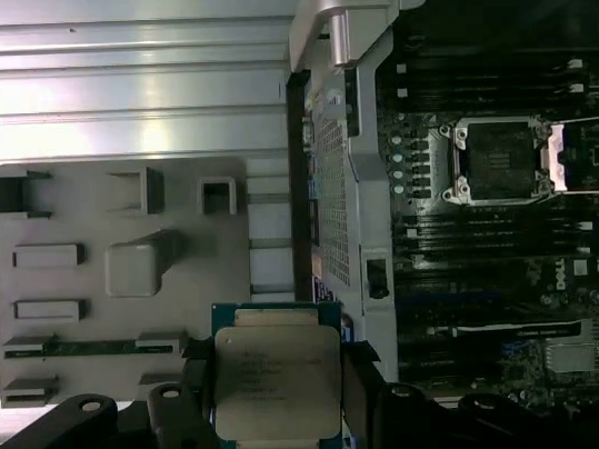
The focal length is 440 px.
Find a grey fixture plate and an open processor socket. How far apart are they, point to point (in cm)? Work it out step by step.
Grey fixture plate: at (118, 275), depth ≈ 24.0 cm
Open processor socket: at (496, 159), depth ≈ 37.4 cm
Difference across the image ≈ 29.2 cm
Depth difference = 37.4 − 24.0 = 13.4 cm
Total distance = √(difference across the image² + depth difference²) = √(29.2² + 13.4²) = 32.1 cm
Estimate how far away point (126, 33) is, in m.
0.39
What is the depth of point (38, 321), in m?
0.37
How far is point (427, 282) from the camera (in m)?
0.37
